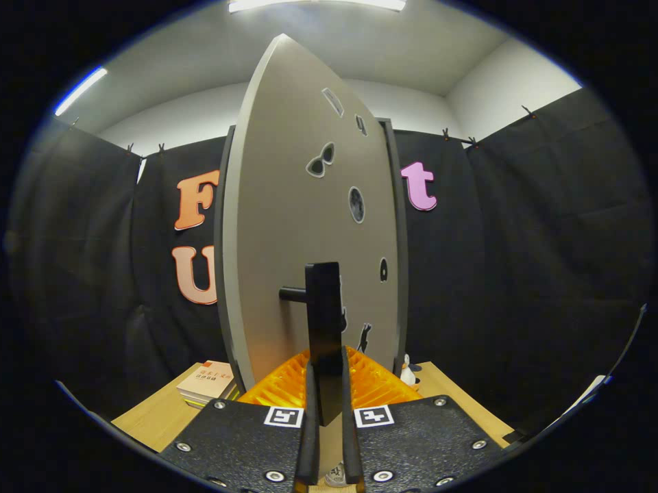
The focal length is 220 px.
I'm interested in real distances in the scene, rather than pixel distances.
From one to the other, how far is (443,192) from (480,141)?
1.777 feet

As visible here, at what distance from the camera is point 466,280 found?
3.264 ft

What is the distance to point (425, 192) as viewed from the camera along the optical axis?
104.4 centimetres

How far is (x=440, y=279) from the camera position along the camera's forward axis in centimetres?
99.4

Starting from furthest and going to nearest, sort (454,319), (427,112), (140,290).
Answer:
(427,112)
(454,319)
(140,290)

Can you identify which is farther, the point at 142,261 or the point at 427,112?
the point at 427,112

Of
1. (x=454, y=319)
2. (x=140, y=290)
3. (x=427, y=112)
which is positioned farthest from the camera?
(x=427, y=112)

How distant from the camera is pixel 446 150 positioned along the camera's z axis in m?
1.084

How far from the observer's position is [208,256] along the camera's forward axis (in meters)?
0.823

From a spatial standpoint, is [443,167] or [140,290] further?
[443,167]

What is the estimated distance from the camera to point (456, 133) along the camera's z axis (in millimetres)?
1163

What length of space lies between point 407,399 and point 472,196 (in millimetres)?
1318

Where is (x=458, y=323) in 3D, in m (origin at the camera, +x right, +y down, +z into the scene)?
(0.680, 0.452, 0.965)

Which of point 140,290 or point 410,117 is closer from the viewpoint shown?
point 140,290

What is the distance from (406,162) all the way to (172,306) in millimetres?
1396

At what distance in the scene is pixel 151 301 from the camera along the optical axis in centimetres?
78.5

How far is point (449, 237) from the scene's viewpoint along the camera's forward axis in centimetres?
102.0

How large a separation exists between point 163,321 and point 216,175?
81.3 cm

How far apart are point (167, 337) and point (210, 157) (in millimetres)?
1011

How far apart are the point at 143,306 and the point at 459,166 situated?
1894mm

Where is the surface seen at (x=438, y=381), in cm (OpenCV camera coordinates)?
(42.5, 59.1, 63.6)

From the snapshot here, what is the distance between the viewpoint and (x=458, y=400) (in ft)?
1.511

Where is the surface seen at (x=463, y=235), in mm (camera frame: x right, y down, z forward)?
(701, -71, 1022)
